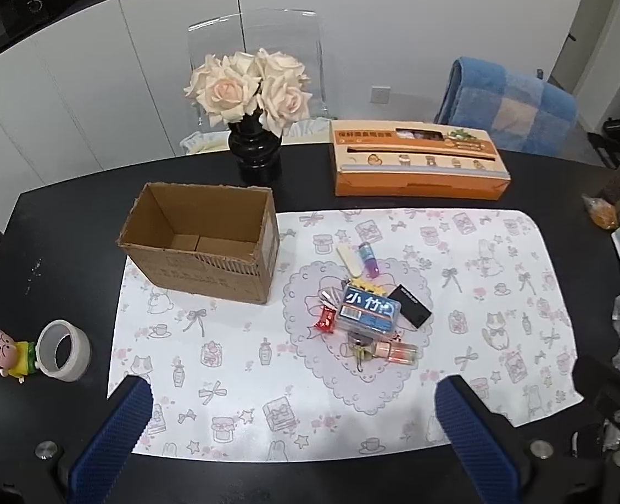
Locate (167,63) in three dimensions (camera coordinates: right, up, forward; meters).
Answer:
(-0.555, 0.769, 1.111)

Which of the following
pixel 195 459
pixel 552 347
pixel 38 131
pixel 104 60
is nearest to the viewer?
pixel 195 459

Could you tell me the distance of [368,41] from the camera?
1145 mm

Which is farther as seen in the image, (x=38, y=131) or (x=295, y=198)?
(x=38, y=131)

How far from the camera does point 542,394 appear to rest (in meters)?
0.416

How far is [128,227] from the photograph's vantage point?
0.416 metres

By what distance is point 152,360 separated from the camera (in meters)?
0.447

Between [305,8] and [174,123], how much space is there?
0.777 metres

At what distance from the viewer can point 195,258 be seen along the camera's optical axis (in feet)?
1.307

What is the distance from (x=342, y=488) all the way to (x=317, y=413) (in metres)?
0.113

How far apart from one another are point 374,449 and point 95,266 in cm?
55.9

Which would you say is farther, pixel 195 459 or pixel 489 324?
pixel 489 324

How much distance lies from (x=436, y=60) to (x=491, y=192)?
3.196ft

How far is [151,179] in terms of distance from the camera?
0.635 metres

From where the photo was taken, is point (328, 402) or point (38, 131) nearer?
point (328, 402)

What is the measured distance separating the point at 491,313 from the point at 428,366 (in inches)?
5.77

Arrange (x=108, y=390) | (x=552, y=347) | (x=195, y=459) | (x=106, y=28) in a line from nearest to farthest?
(x=195, y=459), (x=108, y=390), (x=552, y=347), (x=106, y=28)

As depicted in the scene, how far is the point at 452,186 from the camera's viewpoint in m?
0.576

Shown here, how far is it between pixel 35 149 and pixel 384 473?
6.390 ft

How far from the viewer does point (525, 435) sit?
0.386 metres

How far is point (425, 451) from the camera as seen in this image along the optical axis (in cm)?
38.7

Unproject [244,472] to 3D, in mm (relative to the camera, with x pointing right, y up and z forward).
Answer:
(-86, -292, 374)

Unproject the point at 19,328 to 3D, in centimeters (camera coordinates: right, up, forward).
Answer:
(-56.5, -13.6, 46.3)
